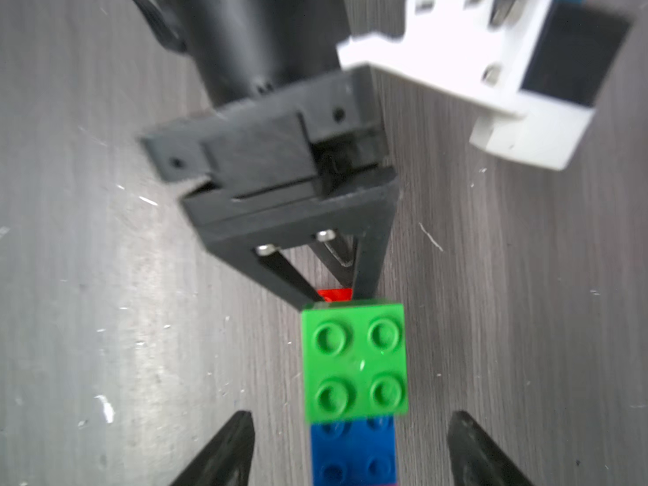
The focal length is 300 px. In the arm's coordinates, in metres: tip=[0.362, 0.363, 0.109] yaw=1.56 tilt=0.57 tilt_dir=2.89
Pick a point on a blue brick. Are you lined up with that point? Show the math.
Blue brick: pixel (354, 462)
Where the gripper would land: (359, 414)
Gap right in the picture ≈ -0.002 m
Gap up in the picture ≈ -0.015 m
Picture right, in the arm's axes = (cos(yaw), sin(yaw)) = (cos(1.56), sin(1.56)) = (0.011, 1.000)
Picture up, in the arm's axes = (-sin(yaw), cos(yaw)) = (-1.000, 0.011)
Move = gap right · picture right + gap up · picture up = -0.002 · (0.011, 1.000) + (-0.015) · (-1.000, 0.011) = (0.015, -0.002) m
Target = tip + move = (0.362, 0.363) + (0.015, -0.002) = (0.377, 0.361) m
Distance to move = √(0.015² + (-0.002)²) = 0.015 m
Lined up (within 0.02 m)? 0.015 < 0.02, so yes
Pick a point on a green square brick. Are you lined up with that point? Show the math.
Green square brick: pixel (352, 334)
Where the gripper would land: (359, 414)
Gap right in the picture ≈ -0.005 m
Gap up in the picture ≈ 0.028 m
Picture right, in the arm's axes = (cos(yaw), sin(yaw)) = (cos(1.56), sin(1.56)) = (0.011, 1.000)
Picture up, in the arm's axes = (-sin(yaw), cos(yaw)) = (-1.000, 0.011)
Move = gap right · picture right + gap up · picture up = -0.005 · (0.011, 1.000) + 0.028 · (-1.000, 0.011) = (-0.028, -0.005) m
Target = tip + move = (0.362, 0.363) + (-0.028, -0.005) = (0.334, 0.358) m
Distance to move = √((-0.028)² + (-0.005)²) = 0.028 m
Lined up (within 0.02 m)? 0.028 ≥ 0.02, so no
